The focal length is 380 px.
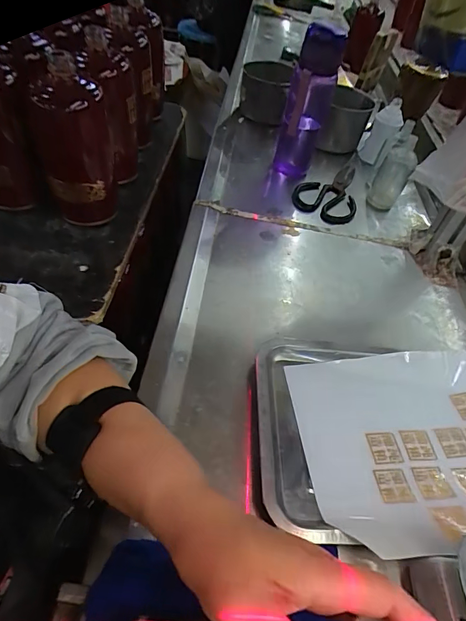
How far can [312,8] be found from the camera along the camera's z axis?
3.572ft

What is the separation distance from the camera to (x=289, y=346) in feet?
1.431

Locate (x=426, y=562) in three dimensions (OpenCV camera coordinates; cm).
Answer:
(15.3, 19.8, 30.3)

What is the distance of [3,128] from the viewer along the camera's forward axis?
44.3 centimetres

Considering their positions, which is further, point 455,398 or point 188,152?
point 188,152

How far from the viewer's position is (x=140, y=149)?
630 mm

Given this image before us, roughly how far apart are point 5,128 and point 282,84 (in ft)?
1.635

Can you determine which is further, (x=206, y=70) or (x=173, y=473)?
(x=206, y=70)

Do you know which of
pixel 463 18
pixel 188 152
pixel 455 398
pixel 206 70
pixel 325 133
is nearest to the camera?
pixel 463 18

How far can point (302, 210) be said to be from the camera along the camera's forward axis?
2.075 feet

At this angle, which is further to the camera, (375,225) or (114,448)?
(375,225)

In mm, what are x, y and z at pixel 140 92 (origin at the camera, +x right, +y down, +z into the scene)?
(-138, -324, 571)

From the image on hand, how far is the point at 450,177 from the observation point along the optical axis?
17.32 inches

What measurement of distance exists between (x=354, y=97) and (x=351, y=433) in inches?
24.93

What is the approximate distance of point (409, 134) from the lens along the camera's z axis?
0.627m

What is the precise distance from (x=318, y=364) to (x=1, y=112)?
0.455 m

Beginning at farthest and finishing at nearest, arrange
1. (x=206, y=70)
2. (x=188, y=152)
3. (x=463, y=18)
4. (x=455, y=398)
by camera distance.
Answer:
(x=188, y=152) > (x=206, y=70) > (x=455, y=398) > (x=463, y=18)

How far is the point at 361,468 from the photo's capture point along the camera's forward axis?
0.370 m

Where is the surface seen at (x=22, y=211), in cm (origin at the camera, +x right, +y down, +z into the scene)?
(-27.8, -13.1, 50.8)

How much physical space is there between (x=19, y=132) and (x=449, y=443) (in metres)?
0.588

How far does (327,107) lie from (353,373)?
1.831ft

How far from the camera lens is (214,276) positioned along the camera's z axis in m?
0.525

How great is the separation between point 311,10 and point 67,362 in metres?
1.259
